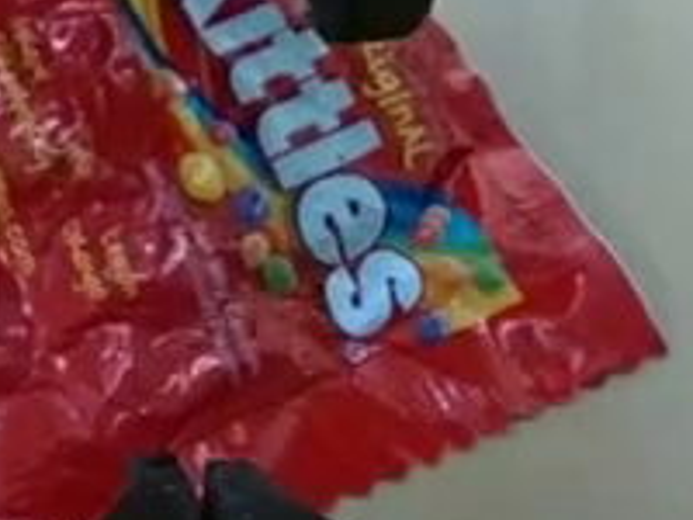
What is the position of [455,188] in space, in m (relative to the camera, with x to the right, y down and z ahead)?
(0.011, -0.007, 0.123)

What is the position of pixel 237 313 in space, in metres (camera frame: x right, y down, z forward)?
(-0.011, 0.005, 0.111)

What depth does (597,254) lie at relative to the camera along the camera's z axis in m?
0.12

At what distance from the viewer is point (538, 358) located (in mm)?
118

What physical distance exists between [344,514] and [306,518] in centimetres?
1.8

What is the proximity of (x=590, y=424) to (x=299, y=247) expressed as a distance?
33 millimetres

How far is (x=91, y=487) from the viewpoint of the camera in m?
0.10

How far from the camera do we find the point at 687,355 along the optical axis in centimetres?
12.3

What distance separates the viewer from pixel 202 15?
0.399 feet

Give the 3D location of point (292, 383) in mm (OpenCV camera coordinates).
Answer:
(-6, 12, 111)

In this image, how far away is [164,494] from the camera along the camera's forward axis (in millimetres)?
95

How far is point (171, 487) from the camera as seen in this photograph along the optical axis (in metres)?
0.10

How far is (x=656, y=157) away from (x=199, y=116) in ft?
0.18

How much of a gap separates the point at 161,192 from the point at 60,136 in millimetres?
12

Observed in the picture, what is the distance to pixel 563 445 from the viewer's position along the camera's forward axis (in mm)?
115

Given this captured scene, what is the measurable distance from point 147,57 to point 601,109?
5.6 cm

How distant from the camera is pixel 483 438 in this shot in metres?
0.12
